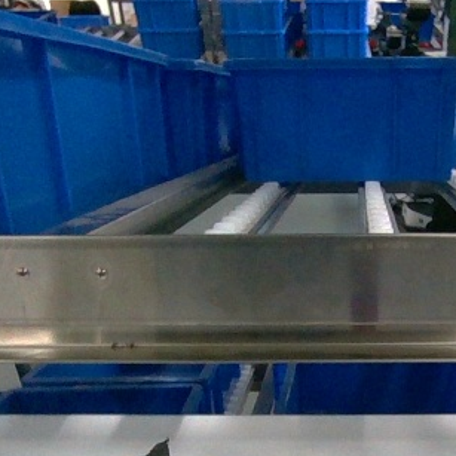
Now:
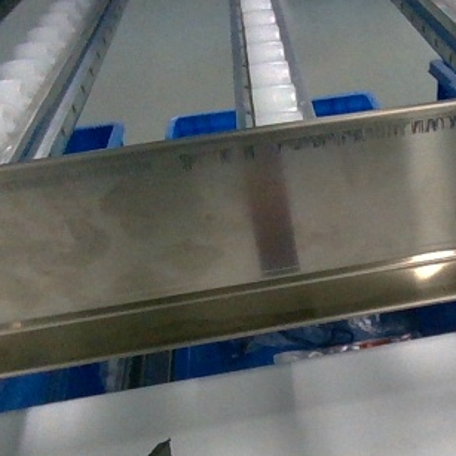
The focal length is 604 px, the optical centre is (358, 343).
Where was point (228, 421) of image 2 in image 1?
[315, 439]
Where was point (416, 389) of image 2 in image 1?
[449, 440]
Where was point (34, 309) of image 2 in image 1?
[232, 318]
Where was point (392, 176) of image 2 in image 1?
[444, 269]
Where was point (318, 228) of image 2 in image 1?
[399, 294]
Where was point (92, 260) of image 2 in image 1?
[273, 292]
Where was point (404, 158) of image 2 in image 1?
[452, 259]
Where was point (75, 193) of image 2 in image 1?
[277, 252]
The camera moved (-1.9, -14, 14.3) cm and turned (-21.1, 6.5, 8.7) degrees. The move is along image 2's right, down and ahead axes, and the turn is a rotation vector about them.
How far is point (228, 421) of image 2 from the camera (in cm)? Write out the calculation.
Same point in image 1: (315, 439)
Lens distortion: small
With the camera's turn undone = (315, 439) rotated by (21.1, -6.5, -8.7) degrees = (242, 225)
Parallax in y = 225 − 421 = -196 px
Pixels from centre = 225 − 343 = -118 px
Depth = (focal length × move down − pixels from centre × move ahead) ÷ parallax = (604 × (-14) − (-118) × 14.3) ÷ (-196) = (-8456 − (-1687.4)) ÷ (-196) = -6768.6 ÷ (-196) = 34.5 cm
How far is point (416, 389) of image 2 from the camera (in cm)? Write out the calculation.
Same point in image 1: (449, 440)
Lens distortion: small
With the camera's turn undone = (449, 440) rotated by (21.1, -6.5, -8.7) degrees = (377, 206)
Parallax in y = 206 − 389 = -183 px
Pixels from centre = 206 − 343 = -137 px
Depth = (focal length × move down − pixels from centre × move ahead) ÷ parallax = (604 × (-14) − (-137) × 14.3) ÷ (-183) = (-8456 − (-1959.1)) ÷ (-183) = -6496.9 ÷ (-183) = 35.5 cm
